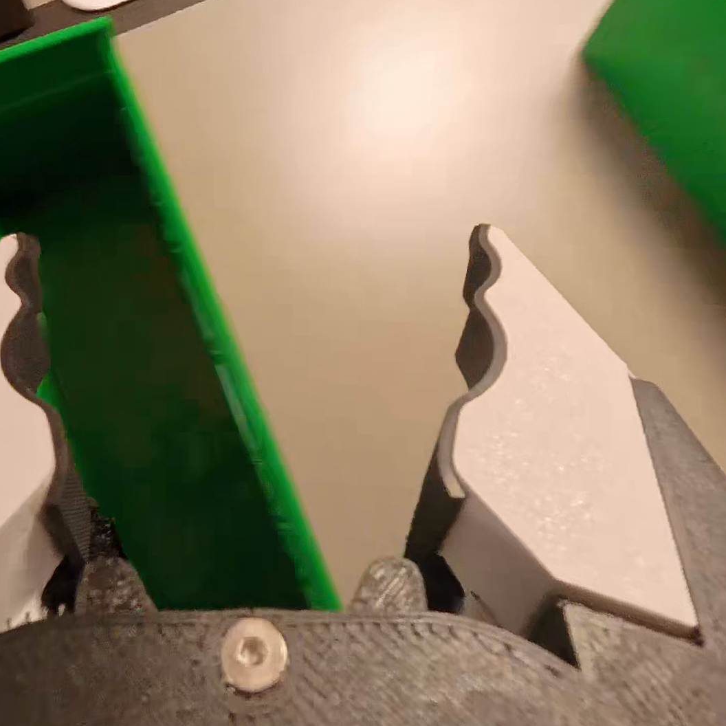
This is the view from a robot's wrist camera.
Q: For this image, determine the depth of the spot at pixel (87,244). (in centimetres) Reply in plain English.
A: Approximately 30.8 cm.
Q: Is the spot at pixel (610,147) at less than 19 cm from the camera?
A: no
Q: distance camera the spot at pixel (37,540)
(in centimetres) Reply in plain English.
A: Roughly 6.5 cm from the viewpoint.
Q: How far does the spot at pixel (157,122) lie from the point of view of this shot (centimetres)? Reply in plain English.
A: The depth is 32.8 cm.
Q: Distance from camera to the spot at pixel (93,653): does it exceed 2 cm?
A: yes
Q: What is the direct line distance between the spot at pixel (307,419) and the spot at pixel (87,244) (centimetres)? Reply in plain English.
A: It's about 17.0 cm.
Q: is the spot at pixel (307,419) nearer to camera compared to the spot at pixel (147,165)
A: no
